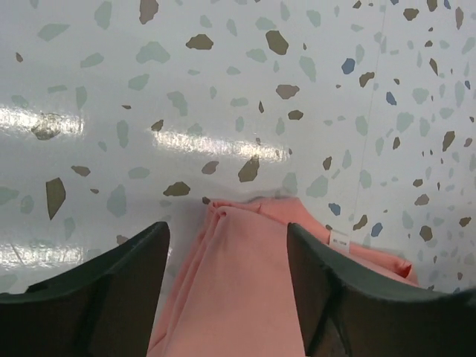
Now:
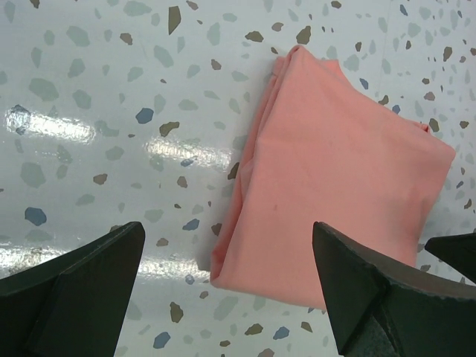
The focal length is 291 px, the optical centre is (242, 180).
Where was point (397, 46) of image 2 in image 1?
[381, 149]
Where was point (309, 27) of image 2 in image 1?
[256, 156]
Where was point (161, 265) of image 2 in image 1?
out of view
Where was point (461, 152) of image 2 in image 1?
[459, 255]
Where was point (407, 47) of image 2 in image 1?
[394, 147]
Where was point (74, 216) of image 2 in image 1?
out of view
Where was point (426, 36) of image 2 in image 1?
[421, 125]
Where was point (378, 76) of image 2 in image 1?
[353, 194]
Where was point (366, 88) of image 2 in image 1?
[337, 213]
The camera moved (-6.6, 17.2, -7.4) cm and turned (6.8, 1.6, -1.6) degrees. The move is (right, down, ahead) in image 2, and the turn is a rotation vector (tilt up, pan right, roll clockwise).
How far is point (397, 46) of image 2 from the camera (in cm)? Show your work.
In image 1: (381, 149)
Lens distortion: small
Without the rotation = (381, 149) rotated by (-6.8, -1.6, 1.6) degrees = (371, 188)
Shift in y = 188 - 46 = 142 px
Pixels from centre = 188 - 180 = 8 px
Depth = (focal length * move down - pixels from centre * move ahead) / shift = (291 * 17.2 - 8 * (-7.4)) / 142 = (5005.2 - (-59.2)) / 142 = 5064.4 / 142 = 35.7 cm
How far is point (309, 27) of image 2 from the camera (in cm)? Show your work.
In image 1: (256, 156)
Lens distortion: small
Without the rotation = (256, 156) rotated by (-6.8, -1.6, 1.6) degrees = (248, 191)
Shift in y = 191 - 27 = 164 px
Pixels from centre = 191 - 180 = 11 px
Depth = (focal length * move down - pixels from centre * move ahead) / shift = (291 * 17.2 - 11 * (-7.4)) / 164 = (5005.2 - (-81.4)) / 164 = 5086.6 / 164 = 31.0 cm
